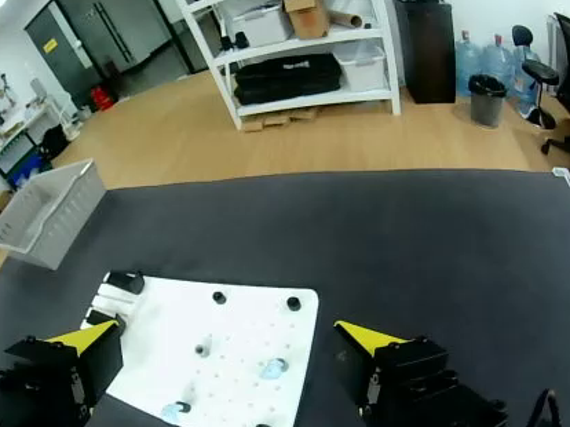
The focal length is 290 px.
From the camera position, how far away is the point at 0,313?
36.2 cm

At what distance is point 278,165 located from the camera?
168.3 cm

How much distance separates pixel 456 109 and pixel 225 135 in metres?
1.699

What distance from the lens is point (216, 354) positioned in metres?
0.253

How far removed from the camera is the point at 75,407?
53mm

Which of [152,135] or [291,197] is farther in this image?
[152,135]

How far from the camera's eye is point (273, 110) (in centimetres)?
206.7

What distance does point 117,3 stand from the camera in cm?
261.4

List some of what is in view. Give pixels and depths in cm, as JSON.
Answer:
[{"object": "board", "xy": [229, 379], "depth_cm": 23.3}]

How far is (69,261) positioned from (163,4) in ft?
12.095

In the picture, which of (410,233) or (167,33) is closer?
(410,233)

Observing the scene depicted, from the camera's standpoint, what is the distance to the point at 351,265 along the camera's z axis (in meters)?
0.295

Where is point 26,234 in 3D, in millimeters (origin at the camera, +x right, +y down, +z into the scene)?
(-658, 49, 533)

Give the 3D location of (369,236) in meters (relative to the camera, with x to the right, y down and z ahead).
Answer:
(0.094, 0.024, 0.313)

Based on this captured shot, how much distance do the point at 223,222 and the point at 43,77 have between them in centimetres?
511.6

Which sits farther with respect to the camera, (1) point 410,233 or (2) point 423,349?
(1) point 410,233

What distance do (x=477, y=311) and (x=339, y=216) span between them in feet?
0.628

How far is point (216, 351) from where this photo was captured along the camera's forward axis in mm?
255
